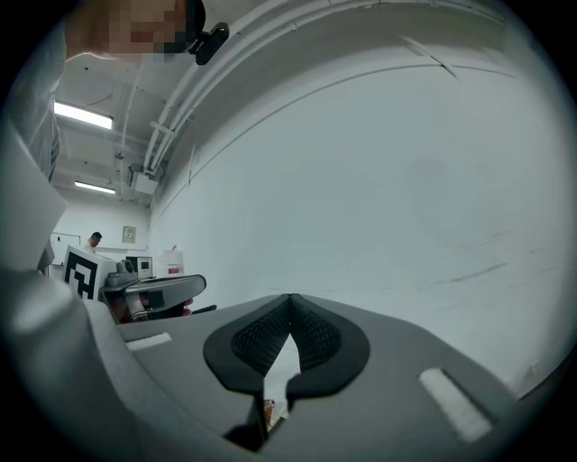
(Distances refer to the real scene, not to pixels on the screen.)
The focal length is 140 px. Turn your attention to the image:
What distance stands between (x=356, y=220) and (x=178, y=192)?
7.240 feet

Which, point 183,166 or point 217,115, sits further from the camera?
point 183,166

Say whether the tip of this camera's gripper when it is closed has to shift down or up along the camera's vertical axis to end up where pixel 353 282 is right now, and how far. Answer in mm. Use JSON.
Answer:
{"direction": "down", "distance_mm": 151}

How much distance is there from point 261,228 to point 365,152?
59.5cm

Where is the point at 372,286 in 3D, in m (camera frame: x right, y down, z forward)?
(0.294, 0.210, 0.409)

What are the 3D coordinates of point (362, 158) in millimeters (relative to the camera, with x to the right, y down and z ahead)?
(297, -275, 473)

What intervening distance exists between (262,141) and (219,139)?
70.9cm

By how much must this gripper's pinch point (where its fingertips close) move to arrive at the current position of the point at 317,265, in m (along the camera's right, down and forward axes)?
(0.122, 0.103, 0.417)

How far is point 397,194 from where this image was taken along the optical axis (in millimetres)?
401

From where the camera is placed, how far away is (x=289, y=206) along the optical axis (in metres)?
0.623

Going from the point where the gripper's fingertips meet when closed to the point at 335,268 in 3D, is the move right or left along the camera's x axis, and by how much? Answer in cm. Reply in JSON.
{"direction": "right", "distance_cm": 18.4}

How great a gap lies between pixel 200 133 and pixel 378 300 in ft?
8.351

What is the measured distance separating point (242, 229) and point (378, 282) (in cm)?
71.6

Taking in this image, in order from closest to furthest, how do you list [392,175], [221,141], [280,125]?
[392,175] → [280,125] → [221,141]

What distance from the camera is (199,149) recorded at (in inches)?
55.19

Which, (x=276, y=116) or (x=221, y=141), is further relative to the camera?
(x=221, y=141)

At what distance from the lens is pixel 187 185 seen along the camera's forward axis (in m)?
1.413

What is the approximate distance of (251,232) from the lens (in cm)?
72.9

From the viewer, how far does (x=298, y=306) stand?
0.090m

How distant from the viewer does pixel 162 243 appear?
1933 mm

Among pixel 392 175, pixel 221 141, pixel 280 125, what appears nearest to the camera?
pixel 392 175

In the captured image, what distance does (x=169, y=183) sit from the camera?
204.3 cm

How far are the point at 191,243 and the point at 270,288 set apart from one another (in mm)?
1015

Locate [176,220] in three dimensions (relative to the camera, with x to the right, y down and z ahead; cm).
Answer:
(-151.7, -8.2, 151.9)

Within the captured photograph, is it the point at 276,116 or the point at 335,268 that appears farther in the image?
the point at 276,116

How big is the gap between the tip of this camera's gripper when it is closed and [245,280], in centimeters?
70.2

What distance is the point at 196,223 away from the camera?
112.4 cm
